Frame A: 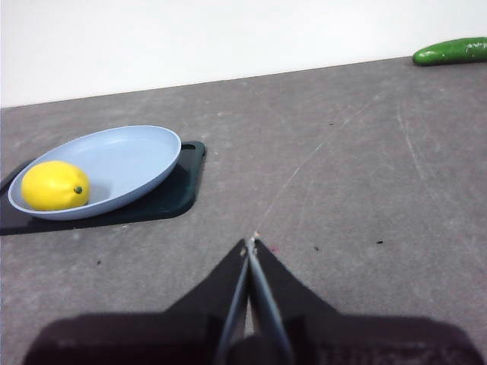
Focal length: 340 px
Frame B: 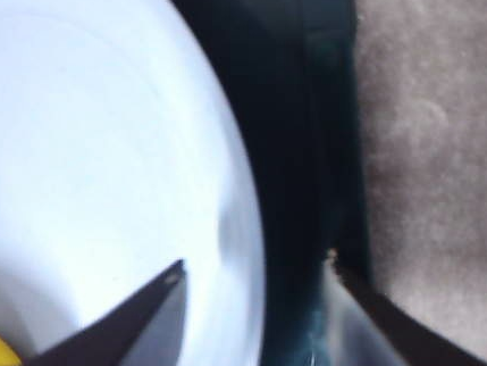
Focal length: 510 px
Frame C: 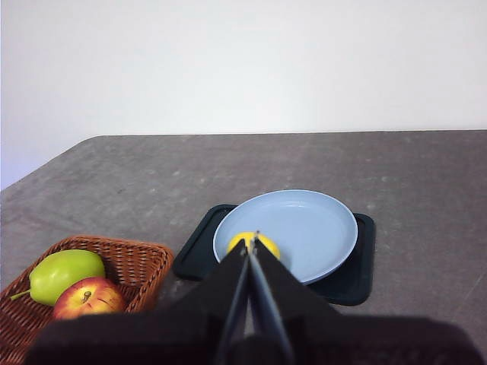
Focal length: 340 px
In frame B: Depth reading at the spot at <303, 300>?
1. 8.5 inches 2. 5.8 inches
2
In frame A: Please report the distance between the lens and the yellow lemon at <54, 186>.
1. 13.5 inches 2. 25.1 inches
1
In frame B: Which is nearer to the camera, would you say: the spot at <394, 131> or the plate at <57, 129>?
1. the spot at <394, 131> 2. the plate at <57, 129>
1
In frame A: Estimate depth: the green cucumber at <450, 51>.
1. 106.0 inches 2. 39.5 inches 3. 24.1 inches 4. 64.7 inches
3
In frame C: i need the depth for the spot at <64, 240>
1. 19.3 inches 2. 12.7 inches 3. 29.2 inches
1
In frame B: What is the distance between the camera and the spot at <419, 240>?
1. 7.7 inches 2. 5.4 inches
2
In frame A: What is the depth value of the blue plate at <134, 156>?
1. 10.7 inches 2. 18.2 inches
2
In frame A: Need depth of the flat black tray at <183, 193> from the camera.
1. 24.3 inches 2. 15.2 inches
2
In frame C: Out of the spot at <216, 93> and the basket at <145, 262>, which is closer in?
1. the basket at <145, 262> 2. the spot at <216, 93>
1
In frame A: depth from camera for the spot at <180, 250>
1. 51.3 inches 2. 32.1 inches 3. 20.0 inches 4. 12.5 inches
4
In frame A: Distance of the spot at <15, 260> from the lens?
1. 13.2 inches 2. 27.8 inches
1
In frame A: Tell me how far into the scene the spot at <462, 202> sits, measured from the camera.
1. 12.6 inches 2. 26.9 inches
1
